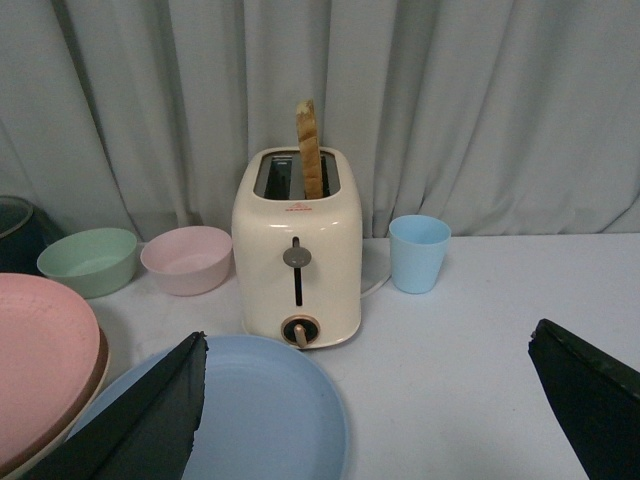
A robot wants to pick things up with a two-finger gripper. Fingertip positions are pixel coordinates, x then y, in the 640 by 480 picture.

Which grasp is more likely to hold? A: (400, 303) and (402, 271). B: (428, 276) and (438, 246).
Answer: B

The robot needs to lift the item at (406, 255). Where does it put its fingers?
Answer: [[381, 252], [450, 260]]

